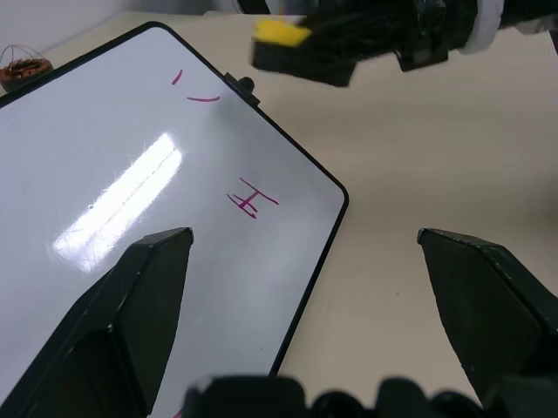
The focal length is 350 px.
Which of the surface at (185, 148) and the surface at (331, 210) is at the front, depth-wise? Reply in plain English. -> Of the surface at (331, 210) and the surface at (185, 148), the one nearer the lens is the surface at (185, 148).
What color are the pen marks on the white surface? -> Reddish pink
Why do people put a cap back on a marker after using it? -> The cap keeps the ink in the tip from drying out.
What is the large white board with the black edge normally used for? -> It is used for writing or drawing with markers that can be wiped off.
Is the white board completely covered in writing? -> No, it's mostly blank.
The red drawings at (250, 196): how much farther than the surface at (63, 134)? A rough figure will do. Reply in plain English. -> The depth offset of the red drawings at (250, 196) relative to the surface at (63, 134) is 49 mm.
